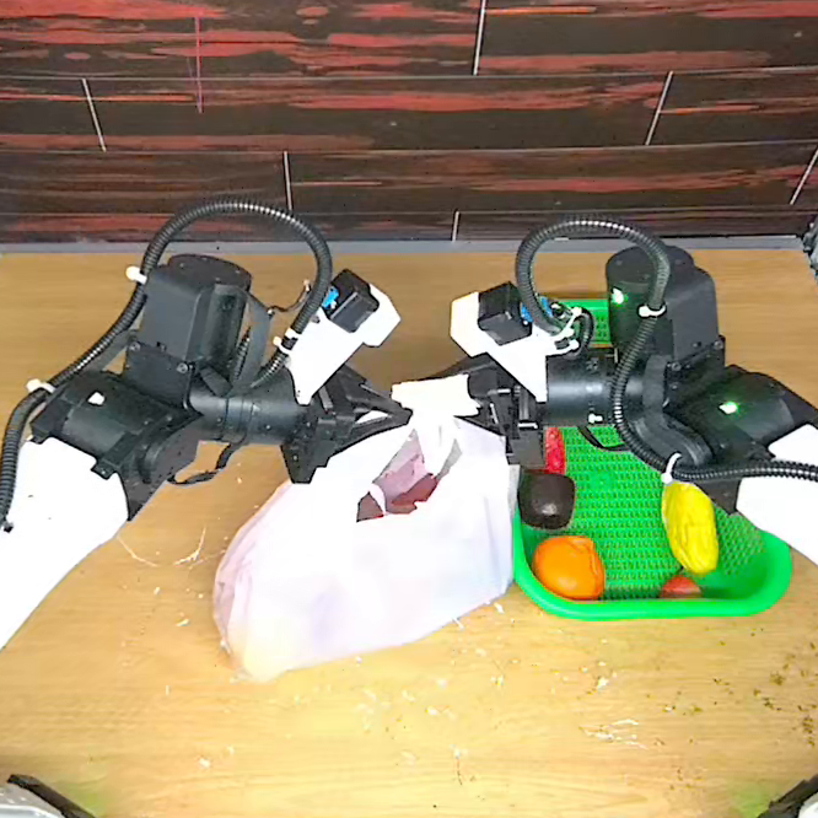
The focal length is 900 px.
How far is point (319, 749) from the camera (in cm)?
83.1
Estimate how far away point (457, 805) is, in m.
0.801
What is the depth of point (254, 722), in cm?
84.6
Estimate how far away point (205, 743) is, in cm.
83.5
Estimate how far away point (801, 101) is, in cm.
107.5
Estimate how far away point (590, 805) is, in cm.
79.9
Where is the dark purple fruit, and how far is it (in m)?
(545, 501), 0.926 m
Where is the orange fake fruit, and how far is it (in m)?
(570, 566), 0.867 m
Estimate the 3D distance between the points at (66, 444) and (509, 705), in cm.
54.4
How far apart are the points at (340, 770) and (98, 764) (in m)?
0.222
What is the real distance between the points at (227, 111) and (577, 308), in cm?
60.5
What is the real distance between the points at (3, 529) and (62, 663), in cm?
46.4
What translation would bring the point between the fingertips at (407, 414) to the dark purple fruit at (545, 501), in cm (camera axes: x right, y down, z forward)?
15.7, 11.0, 22.4
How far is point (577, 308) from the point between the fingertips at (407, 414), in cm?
16.7
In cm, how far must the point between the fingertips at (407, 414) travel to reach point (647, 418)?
18.6
